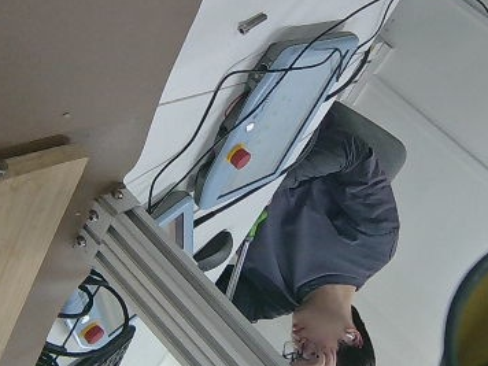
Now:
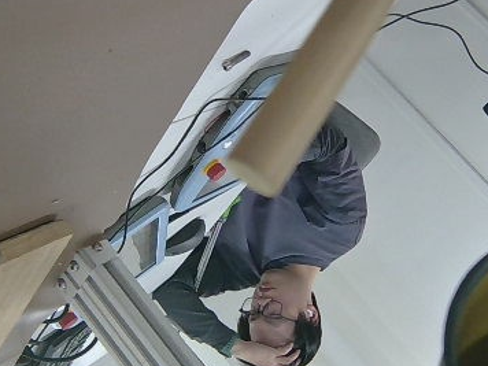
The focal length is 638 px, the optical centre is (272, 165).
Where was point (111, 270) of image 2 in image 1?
[135, 220]
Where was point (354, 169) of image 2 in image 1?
[382, 178]
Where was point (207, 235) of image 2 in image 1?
[233, 260]
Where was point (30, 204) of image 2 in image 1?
[38, 109]
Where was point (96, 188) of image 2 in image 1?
[111, 108]
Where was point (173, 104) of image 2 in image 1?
[188, 3]
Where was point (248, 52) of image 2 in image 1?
[265, 16]
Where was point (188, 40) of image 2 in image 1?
out of view
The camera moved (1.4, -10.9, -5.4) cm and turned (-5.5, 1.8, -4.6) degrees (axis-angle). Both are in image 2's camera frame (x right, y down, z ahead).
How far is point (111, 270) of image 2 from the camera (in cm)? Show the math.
In image 1: (135, 220)
Lens distortion: small
Without the rotation = (135, 220) rotated by (5.5, -1.8, 4.6) degrees = (113, 147)
Parallax in y = 147 - 270 = -123 px
Pixels from centre = 147 - 165 = -18 px
Depth = (focal length * move down - pixels from centre * move ahead) / parallax = (638 * (-10.9) - (-18) * (-5.4)) / (-123) = (-6954.2 - 97.2) / (-123) = -7051.4 / (-123) = 57.3 cm
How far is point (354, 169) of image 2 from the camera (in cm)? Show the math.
In image 1: (382, 178)
Lens distortion: small
Without the rotation = (382, 178) rotated by (5.5, -1.8, 4.6) degrees = (363, 125)
Parallax in y = 125 - 169 = -44 px
Pixels from centre = 125 - 165 = -40 px
Depth = (focal length * move down - pixels from centre * move ahead) / parallax = (638 * (-10.9) - (-40) * (-5.4)) / (-44) = (-6954.2 - 216) / (-44) = -7170.2 / (-44) = 163.0 cm
